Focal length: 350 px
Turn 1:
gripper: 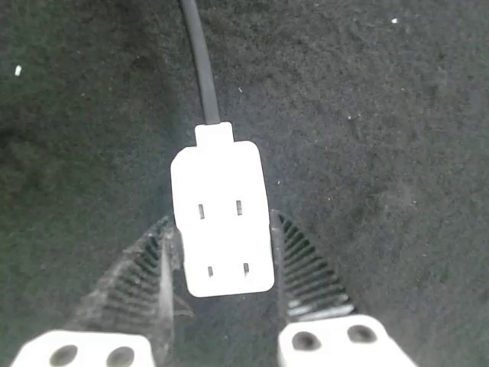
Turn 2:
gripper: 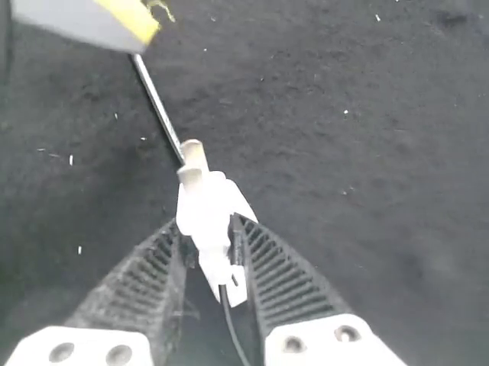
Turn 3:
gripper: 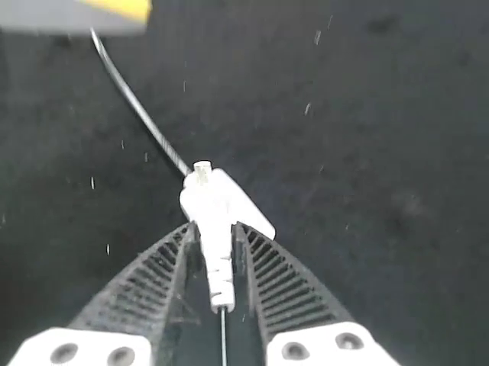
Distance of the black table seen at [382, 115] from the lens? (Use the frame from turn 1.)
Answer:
16.0 cm
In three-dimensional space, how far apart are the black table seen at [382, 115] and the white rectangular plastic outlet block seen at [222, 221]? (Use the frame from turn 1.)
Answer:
9.3 cm
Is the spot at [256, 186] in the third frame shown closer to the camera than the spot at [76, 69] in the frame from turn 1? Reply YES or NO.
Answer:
NO
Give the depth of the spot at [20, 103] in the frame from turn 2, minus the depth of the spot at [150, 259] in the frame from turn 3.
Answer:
5.3 cm
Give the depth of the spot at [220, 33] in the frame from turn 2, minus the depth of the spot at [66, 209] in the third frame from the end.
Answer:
4.8 cm
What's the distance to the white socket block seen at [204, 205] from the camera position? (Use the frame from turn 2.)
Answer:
12.1 cm
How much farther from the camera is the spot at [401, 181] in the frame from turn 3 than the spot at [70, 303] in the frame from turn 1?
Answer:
6.7 cm
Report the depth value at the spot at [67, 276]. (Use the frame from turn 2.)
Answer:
14.8 cm
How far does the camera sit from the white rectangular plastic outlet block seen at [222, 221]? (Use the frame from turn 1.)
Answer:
12.1 cm
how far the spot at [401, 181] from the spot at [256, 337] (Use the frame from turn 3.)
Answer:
15.8 cm
